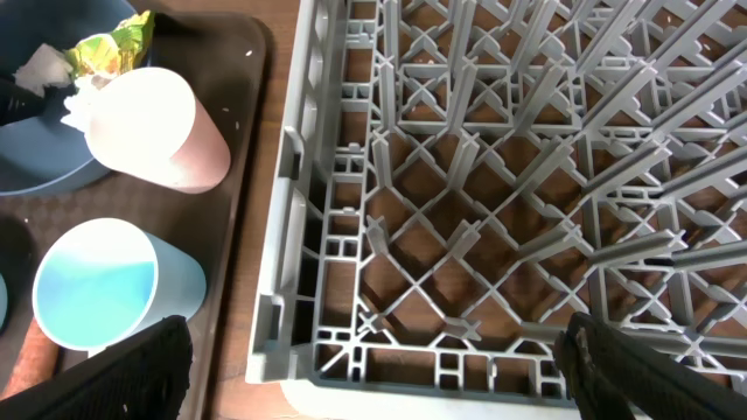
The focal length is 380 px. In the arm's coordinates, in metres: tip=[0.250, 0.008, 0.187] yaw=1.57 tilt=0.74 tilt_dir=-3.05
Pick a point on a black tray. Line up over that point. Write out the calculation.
Black tray: at (203, 42)
Where the gripper would land: (392, 336)
Offset right in the image ≈ -0.179 m
Offset up in the image ≈ 0.270 m
Image right, in the arm's axes = (cos(yaw), sin(yaw)) = (cos(1.57), sin(1.57)) = (0.001, 1.000)
Image up, in the arm's axes = (-sin(yaw), cos(yaw)) = (-1.000, 0.001)
Move = offset right × image right + offset up × image up = -0.179 × (0.001, 1.000) + 0.270 × (-1.000, 0.001) = (-0.270, -0.179) m
Target = tip + move = (0.250, 0.008) + (-0.270, -0.179) = (-0.020, -0.171) m
Length of the move = √((-0.270)² + (-0.179)²) = 0.324 m
Lined up to begin with (within 0.02 m)? 0.324 ≥ 0.02, so no
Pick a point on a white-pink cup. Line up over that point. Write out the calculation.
White-pink cup: at (154, 138)
Where the gripper would land: (392, 336)
Offset right in the image ≈ -0.166 m
Offset up in the image ≈ 0.134 m
Image right, in the arm's axes = (cos(yaw), sin(yaw)) = (cos(1.57), sin(1.57)) = (0.001, 1.000)
Image up, in the arm's axes = (-sin(yaw), cos(yaw)) = (-1.000, 0.001)
Move = offset right × image right + offset up × image up = -0.166 × (0.001, 1.000) + 0.134 × (-1.000, 0.001) = (-0.134, -0.166) m
Target = tip + move = (0.250, 0.008) + (-0.134, -0.166) = (0.116, -0.158) m
Length of the move = √((-0.134)² + (-0.166)²) = 0.213 m
Lined up to begin with (within 0.02 m)? 0.213 ≥ 0.02, so no
